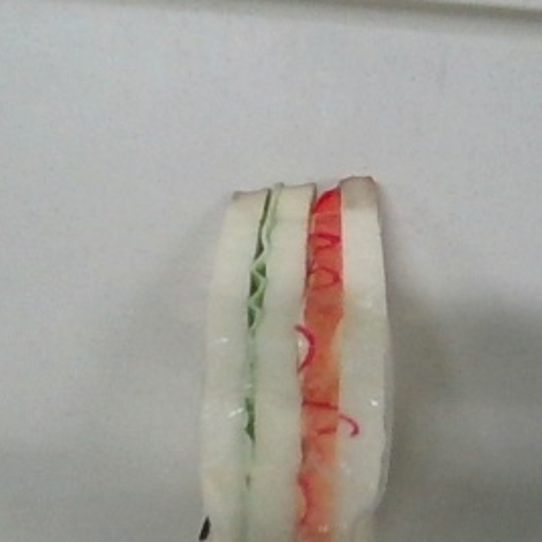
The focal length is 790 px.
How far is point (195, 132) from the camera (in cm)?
24.8
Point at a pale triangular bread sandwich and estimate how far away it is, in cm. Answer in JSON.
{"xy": [297, 431], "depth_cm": 19.7}
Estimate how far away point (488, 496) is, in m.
0.28
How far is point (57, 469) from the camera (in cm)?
28.2
